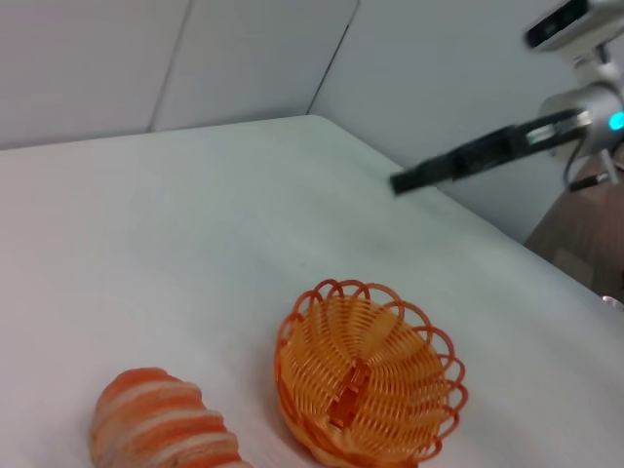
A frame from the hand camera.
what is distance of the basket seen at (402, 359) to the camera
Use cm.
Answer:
In camera coordinates, the basket seen at (402, 359) has a depth of 42.8 cm.
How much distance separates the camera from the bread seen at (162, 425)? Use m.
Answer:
From the lens, the bread seen at (162, 425) is about 0.270 m away.
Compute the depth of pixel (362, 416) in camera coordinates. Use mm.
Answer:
Looking through the camera, pixel (362, 416) is about 389 mm away.
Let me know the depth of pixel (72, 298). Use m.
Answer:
In this image, the depth of pixel (72, 298) is roughly 0.375 m.
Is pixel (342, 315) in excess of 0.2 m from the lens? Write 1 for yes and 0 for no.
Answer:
1
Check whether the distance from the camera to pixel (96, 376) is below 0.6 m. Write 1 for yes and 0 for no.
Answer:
1
